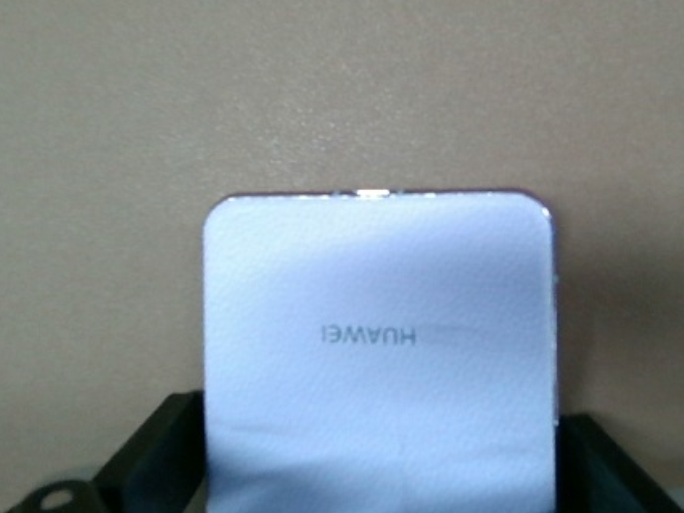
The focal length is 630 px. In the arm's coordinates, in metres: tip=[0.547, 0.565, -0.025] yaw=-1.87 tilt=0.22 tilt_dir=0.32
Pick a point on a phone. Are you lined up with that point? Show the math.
Phone: pixel (380, 330)
Going straight down, the gripper lands at: (391, 413)
Offset right in the picture ≈ 0.005 m
Offset up in the picture ≈ 0.028 m
Picture right, in the arm's axes = (cos(yaw), sin(yaw)) = (cos(-1.87), sin(-1.87)) = (-0.295, -0.956)
Picture up, in the arm's axes = (-sin(yaw), cos(yaw)) = (0.956, -0.295)
Move = offset right · picture right + offset up · picture up = 0.005 · (-0.295, -0.956) + 0.028 · (0.956, -0.295) = (0.025, -0.013) m
Target = tip + move = (0.547, 0.565) + (0.025, -0.013) = (0.572, 0.552) m
Length of the move = √(0.025² + (-0.013)²) = 0.028 m
Lined up (within 0.02 m)? 0.028 ≥ 0.02, so no
